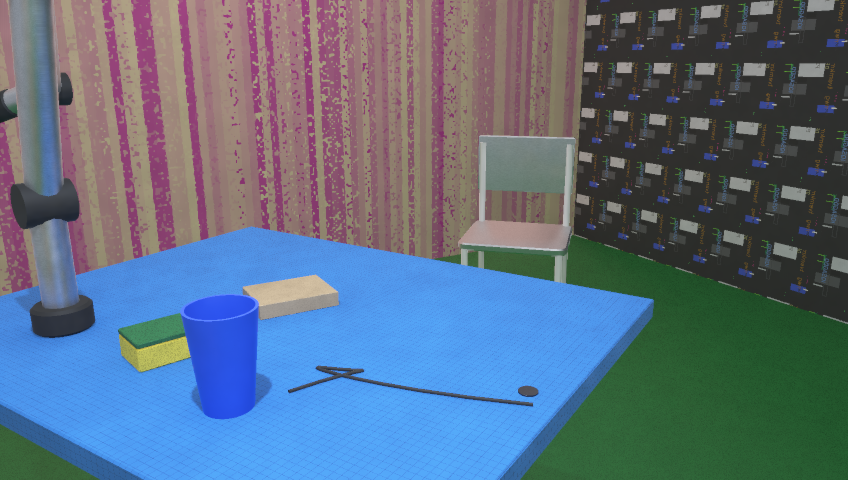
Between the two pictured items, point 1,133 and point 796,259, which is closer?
point 1,133

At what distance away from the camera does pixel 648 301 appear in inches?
38.08

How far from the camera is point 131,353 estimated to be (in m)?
0.763

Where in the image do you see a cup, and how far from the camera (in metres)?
[223, 352], 0.631 metres

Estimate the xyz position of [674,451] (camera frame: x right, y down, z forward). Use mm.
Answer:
(779, 658, 2062)

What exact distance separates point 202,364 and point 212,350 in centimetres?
2.1

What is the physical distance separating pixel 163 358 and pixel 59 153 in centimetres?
28.6

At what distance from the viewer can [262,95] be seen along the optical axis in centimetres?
332.0

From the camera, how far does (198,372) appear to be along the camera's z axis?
2.115 feet

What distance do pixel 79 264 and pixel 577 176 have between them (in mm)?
3026

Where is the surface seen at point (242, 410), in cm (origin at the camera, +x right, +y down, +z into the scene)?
(-18.1, 17.0, 66.2)

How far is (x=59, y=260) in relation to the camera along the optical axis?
2.764ft

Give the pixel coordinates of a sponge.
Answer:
(154, 343)

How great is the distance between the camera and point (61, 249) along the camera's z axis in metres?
0.842

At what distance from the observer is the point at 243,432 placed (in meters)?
0.633

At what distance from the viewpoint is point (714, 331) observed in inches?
116.58

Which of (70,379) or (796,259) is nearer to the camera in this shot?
(70,379)

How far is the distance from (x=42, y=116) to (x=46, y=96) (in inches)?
0.95

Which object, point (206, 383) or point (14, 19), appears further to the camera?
point (14, 19)
